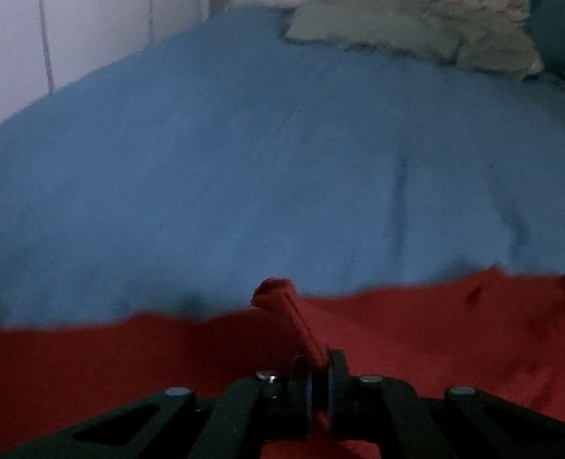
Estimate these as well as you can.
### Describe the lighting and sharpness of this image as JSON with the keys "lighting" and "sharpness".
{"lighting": "dim", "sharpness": "soft and somewhat blurry"}

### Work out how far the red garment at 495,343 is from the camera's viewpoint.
about 25.1 centimeters

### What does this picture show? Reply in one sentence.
A dark gripper is holding up a fold of red fabric in front of a wide blue cloth-covered surface, with a greyish cloth item at the far end.

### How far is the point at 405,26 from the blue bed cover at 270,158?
about 70.0 centimeters

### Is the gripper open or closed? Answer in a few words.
Closed, pinching some fabric

